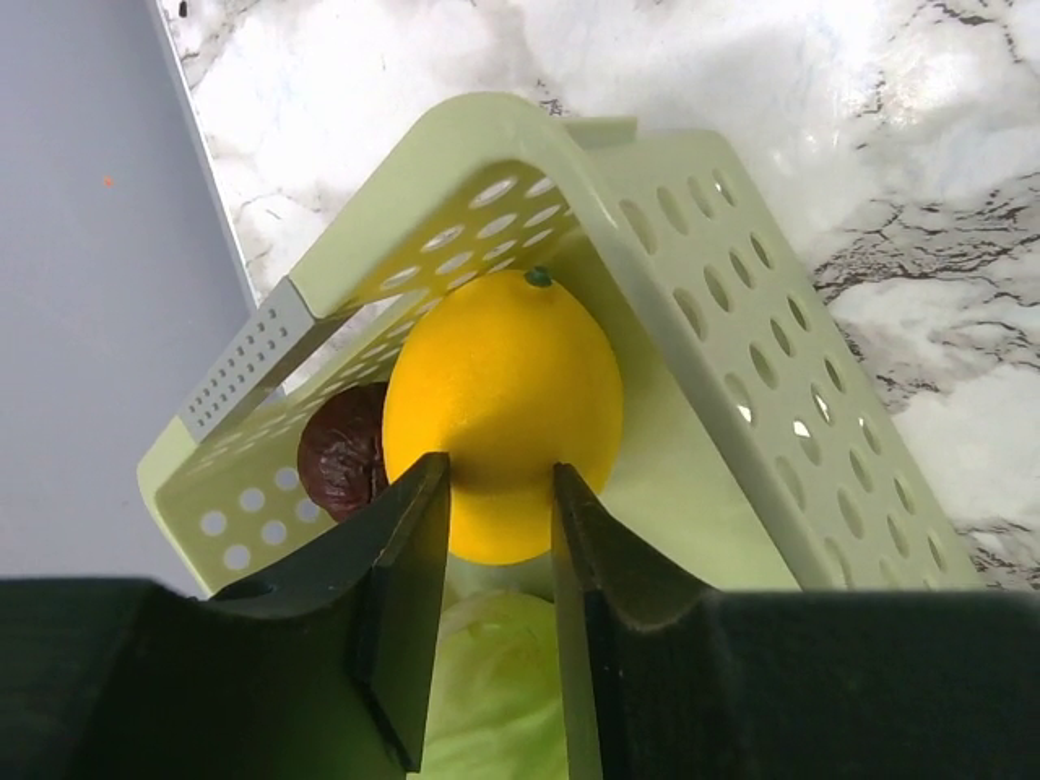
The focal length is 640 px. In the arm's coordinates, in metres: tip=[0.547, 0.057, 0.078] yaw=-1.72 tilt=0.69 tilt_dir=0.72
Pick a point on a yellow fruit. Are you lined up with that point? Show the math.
Yellow fruit: pixel (507, 377)
Going straight down, the gripper lands at: (497, 478)
Gap right in the image ~ -0.001 m
Gap up in the image ~ 0.023 m
Image right, in the arm's axes = (cos(yaw), sin(yaw)) = (cos(-1.72), sin(-1.72)) = (-0.149, -0.989)
Image up, in the arm's axes = (-sin(yaw), cos(yaw)) = (0.989, -0.149)
Move = gap right * image right + gap up * image up = -0.001 * (-0.149, -0.989) + 0.023 * (0.989, -0.149) = (0.023, -0.002) m
Target = tip + move = (0.547, 0.057) + (0.023, -0.002) = (0.570, 0.055) m
Length of the move = sqrt(0.023**2 + (-0.002)**2) = 0.023 m
Lined up (within 0.02 m)? 0.023 >= 0.02, so no
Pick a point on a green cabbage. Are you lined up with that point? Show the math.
Green cabbage: pixel (496, 706)
Going straight down, the gripper lands at: (497, 478)
Gap right in the image ~ 0.000 m
Gap up in the image ~ -0.075 m
Image right, in the arm's axes = (cos(yaw), sin(yaw)) = (cos(-1.72), sin(-1.72)) = (-0.149, -0.989)
Image up, in the arm's axes = (-sin(yaw), cos(yaw)) = (0.989, -0.149)
Move = gap right * image right + gap up * image up = 0.000 * (-0.149, -0.989) + (-0.075) * (0.989, -0.149) = (-0.074, 0.011) m
Target = tip + move = (0.547, 0.057) + (-0.074, 0.011) = (0.473, 0.068) m
Length of the move = sqrt((-0.074)**2 + 0.011**2) = 0.075 m
Lined up (within 0.02 m)? 0.075 >= 0.02, so no
